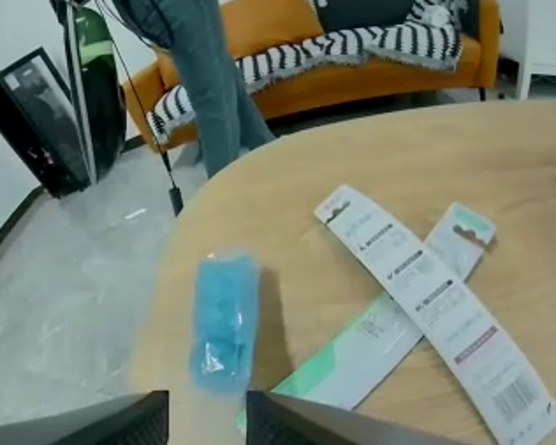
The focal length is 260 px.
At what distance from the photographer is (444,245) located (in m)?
0.20

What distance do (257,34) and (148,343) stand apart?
60.43 inches

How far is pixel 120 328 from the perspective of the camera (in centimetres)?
73.2

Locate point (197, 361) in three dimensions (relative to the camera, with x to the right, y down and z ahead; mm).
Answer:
(-45, 82, 139)

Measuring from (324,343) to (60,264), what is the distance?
1.47m

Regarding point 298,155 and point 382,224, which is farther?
point 298,155

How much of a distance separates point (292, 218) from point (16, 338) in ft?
4.53

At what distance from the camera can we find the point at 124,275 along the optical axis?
91.5 centimetres

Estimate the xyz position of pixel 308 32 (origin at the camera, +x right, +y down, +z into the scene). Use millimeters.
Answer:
(197, -977, 1294)

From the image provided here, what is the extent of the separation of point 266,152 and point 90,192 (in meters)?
1.80

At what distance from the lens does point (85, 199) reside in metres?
1.56

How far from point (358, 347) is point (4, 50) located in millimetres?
2683

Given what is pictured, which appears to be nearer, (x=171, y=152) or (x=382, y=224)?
(x=382, y=224)

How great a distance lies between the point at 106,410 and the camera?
5.5cm

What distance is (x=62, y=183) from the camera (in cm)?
170.4

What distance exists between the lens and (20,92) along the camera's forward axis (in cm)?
119.2

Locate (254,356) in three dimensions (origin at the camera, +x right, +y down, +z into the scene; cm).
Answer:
(-1.4, 9.4, 17.3)

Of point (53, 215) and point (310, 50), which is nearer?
point (310, 50)

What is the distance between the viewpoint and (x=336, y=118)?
1.38 metres

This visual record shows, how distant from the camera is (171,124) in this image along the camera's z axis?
46.13 inches

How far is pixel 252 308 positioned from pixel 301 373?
54 mm

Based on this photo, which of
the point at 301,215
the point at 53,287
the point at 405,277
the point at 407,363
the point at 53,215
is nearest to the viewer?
the point at 407,363

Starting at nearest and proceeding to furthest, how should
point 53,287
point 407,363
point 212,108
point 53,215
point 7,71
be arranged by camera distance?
1. point 407,363
2. point 212,108
3. point 53,287
4. point 7,71
5. point 53,215
